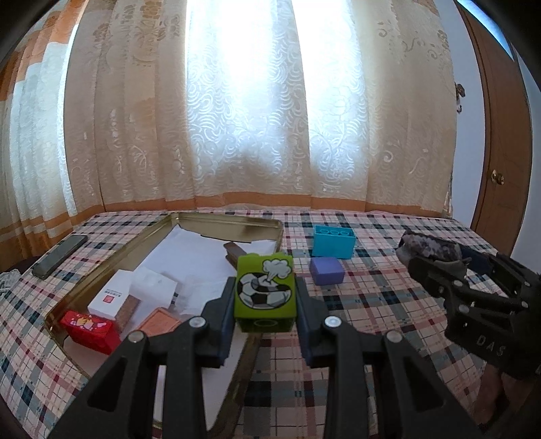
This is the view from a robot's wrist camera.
Q: Less than 27cm from the camera: is that where the spot at pixel (113, 290) is?
A: Yep.
Q: Who's closer to the camera, the spot at pixel (325, 254) or the spot at pixel (282, 97)?
A: spot at pixel (325, 254)
Q: Tell me how far into the scene the spot at pixel (166, 89) sits, measured from the camera. Give it in centimeters. Digits only.
A: 33.7
Q: Which of the spot at pixel (252, 316) and the spot at pixel (337, 187) is at the front, depth-wise?
A: spot at pixel (252, 316)
Q: what is distance between the spot at pixel (166, 89) and the spot at pixel (205, 363)
Give it in centimeters. Digits only.
A: 49.3
Q: Work out how far the spot at pixel (325, 254) is from the spot at pixel (113, 290). Give it in centimeters. Digits only.
A: 28.9
Q: At what distance from the camera does the spot at pixel (205, 363) appear, in centimeters? Digits only.
A: 6.5
